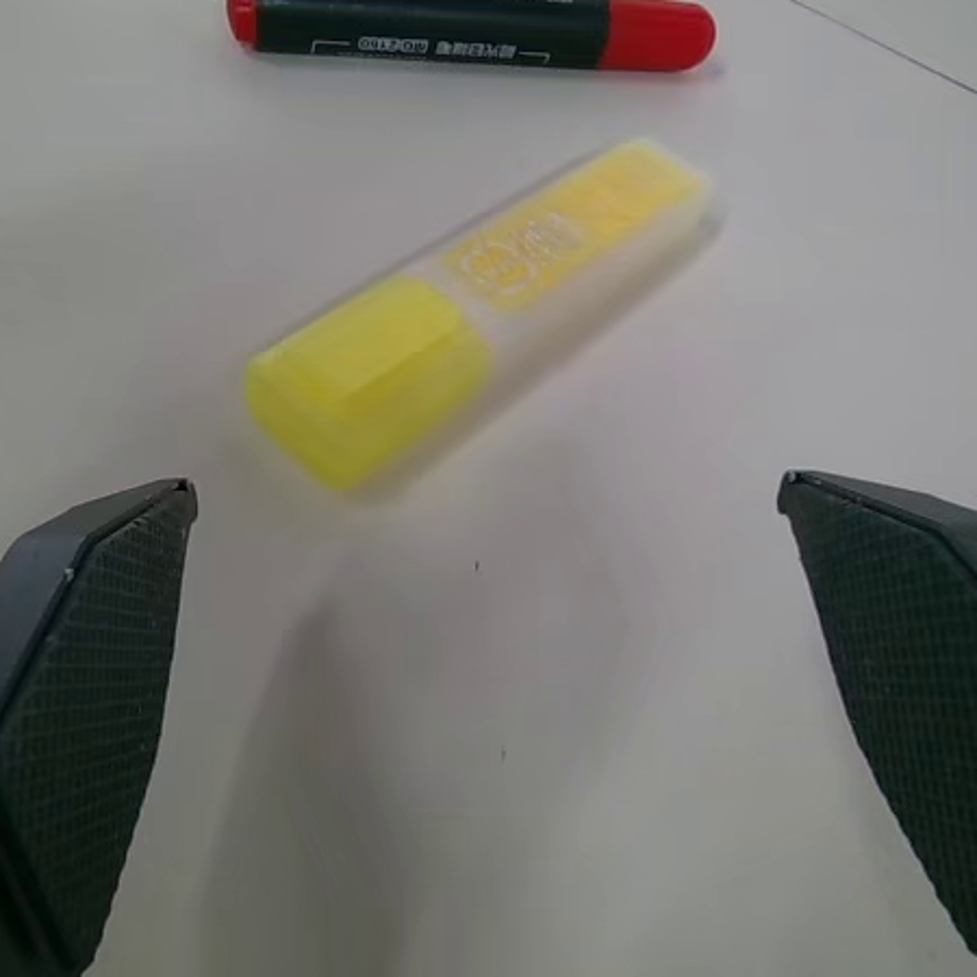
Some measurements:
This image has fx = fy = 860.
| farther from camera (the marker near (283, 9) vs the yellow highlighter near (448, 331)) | the marker |
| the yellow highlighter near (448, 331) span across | 28 mm |
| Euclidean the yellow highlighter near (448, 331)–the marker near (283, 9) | 98 mm |
